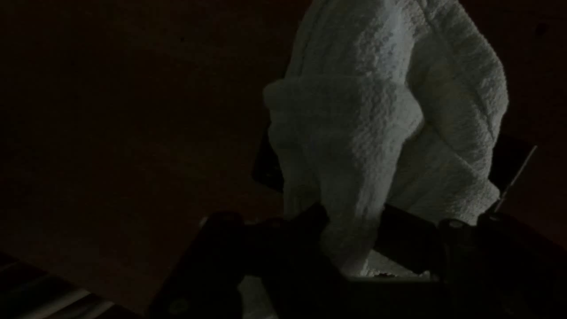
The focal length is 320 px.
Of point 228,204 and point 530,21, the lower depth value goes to point 530,21.
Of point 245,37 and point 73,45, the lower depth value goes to point 245,37.
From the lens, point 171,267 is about forty-two centimetres away.
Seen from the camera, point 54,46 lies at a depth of thirty-nine centimetres.
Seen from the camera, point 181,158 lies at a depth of thirty-seven centimetres.
